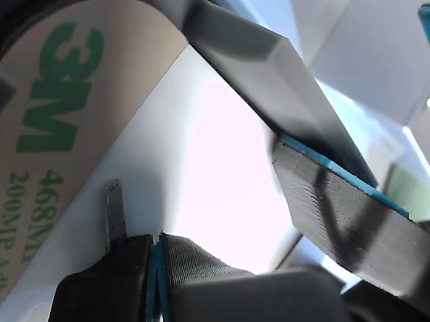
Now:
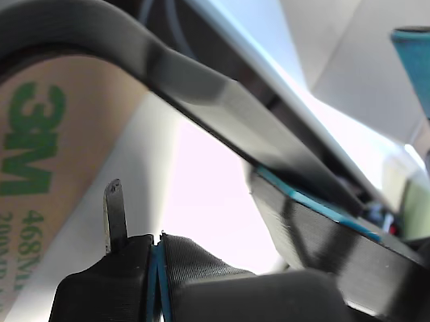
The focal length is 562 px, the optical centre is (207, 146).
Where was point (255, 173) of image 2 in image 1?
[279, 142]
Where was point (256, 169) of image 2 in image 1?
[279, 138]
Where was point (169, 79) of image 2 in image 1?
[209, 34]
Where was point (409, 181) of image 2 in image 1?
[394, 165]
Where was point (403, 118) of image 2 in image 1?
[401, 100]
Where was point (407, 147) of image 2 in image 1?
[404, 129]
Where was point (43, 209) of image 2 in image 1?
[63, 169]
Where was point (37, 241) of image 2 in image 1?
[52, 206]
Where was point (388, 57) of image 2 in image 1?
[388, 39]
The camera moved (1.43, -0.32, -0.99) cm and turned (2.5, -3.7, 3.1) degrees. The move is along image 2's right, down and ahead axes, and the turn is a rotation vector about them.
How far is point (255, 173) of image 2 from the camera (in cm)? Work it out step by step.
Match in image 1: (279, 142)
Lens distortion: small
Without the rotation = (279, 142) rotated by (-2.5, 3.7, -3.1) degrees = (317, 162)
Shift in x = 317 - 255 = 62 px
Pixels from centre = 317 - 207 = 110 px
Depth = (focal length * move right - pixels from centre * move ahead) / shift = (562 * 1.43 - 110 * (-0.99)) / 62 = (803.66 - (-108.9)) / 62 = 912.56 / 62 = 14.7 cm
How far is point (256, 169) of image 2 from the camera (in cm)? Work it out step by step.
Match in image 1: (279, 138)
Lens distortion: small
Without the rotation = (279, 138) rotated by (-2.5, 3.7, -3.1) degrees = (316, 158)
Shift in x = 316 - 256 = 60 px
Pixels from centre = 316 - 207 = 109 px
Depth = (focal length * move right - pixels from centre * move ahead) / shift = (562 * 1.43 - 109 * (-0.99)) / 60 = (803.66 - (-107.91)) / 60 = 911.57 / 60 = 15.2 cm
